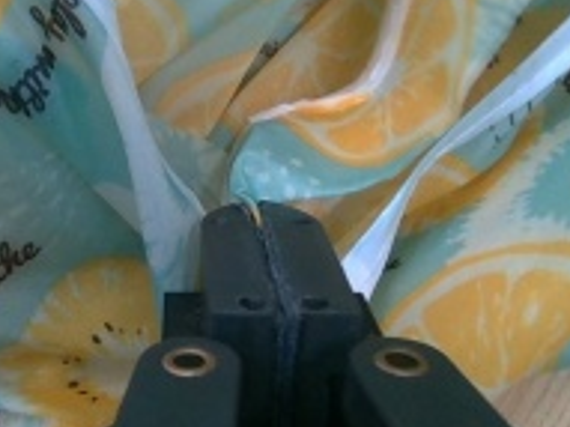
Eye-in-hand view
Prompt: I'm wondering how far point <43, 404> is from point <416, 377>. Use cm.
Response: Around 7.6 cm, point to point.

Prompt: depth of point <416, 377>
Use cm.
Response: It's about 7.2 cm away.

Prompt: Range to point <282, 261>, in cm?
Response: About 9.3 cm from the camera.

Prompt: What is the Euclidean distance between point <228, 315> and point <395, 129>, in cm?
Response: I'd say 6.4 cm.

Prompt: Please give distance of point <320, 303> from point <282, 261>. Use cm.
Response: Around 1.1 cm.

